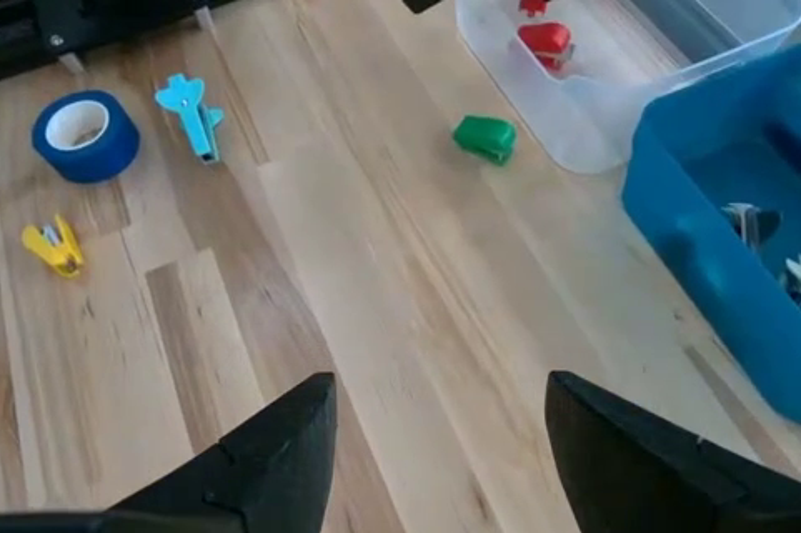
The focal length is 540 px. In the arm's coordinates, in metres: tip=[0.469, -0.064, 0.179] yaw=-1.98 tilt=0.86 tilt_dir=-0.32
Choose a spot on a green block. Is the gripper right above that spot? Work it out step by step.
Green block: pixel (485, 134)
Spot straight below the gripper: (461, 510)
Error right in the picture ≈ 0.027 m
Error up in the picture ≈ 0.224 m
Picture right, in the arm's axes = (cos(yaw), sin(yaw)) = (cos(-1.98), sin(-1.98)) = (-0.398, -0.917)
Picture up, in the arm's axes = (-sin(yaw), cos(yaw)) = (0.917, -0.398)
Move = error right * picture right + error up * picture up = 0.027 * (-0.398, -0.917) + 0.224 * (0.917, -0.398) = (0.195, -0.114) m
Goal = tip + move = (0.469, -0.064) + (0.195, -0.114) = (0.664, -0.178) m
Distance to move = sqrt(0.195^2 + (-0.114)^2) = 0.226 m
Lined up (within 0.02 m)? 0.226 >= 0.02, so no
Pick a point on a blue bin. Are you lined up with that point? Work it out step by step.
Blue bin: pixel (785, 135)
Spot straight below the gripper: (461, 510)
Error right in the picture ≈ 0.215 m
Error up in the picture ≈ 0.218 m
Picture right, in the arm's axes = (cos(yaw), sin(yaw)) = (cos(-1.98), sin(-1.98)) = (-0.398, -0.917)
Picture up, in the arm's axes = (-sin(yaw), cos(yaw)) = (0.917, -0.398)
Move = error right * picture right + error up * picture up = 0.215 * (-0.398, -0.917) + 0.218 * (0.917, -0.398) = (0.114, -0.284) m
Goal = tip + move = (0.469, -0.064) + (0.114, -0.284) = (0.583, -0.348) m
Distance to move = sqrt(0.114^2 + (-0.284)^2) = 0.306 m
Lined up (within 0.02 m)? 0.306 >= 0.02, so no
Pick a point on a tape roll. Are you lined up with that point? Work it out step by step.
Tape roll: pixel (85, 135)
Spot straight below the gripper: (461, 510)
Error right in the picture ≈ -0.252 m
Error up in the picture ≈ 0.248 m
Picture right, in the arm's axes = (cos(yaw), sin(yaw)) = (cos(-1.98), sin(-1.98)) = (-0.398, -0.917)
Picture up, in the arm's axes = (-sin(yaw), cos(yaw)) = (0.917, -0.398)
Move = error right * picture right + error up * picture up = -0.252 * (-0.398, -0.917) + 0.248 * (0.917, -0.398) = (0.328, 0.132) m
Goal = tip + move = (0.469, -0.064) + (0.328, 0.132) = (0.797, 0.068) m
Distance to move = sqrt(0.328^2 + 0.132^2) = 0.354 m
Lined up (within 0.02 m)? 0.354 >= 0.02, so no
